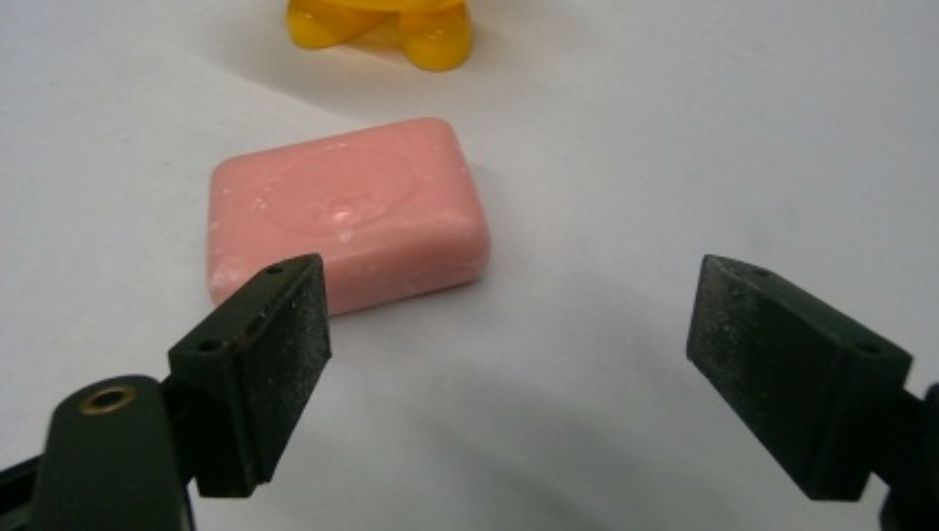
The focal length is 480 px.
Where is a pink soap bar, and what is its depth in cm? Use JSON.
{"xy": [364, 198], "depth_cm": 13.3}
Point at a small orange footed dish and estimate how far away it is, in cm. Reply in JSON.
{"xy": [326, 23], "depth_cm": 21.2}
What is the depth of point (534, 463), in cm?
12.2
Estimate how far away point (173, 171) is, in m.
0.180
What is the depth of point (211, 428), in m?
0.064
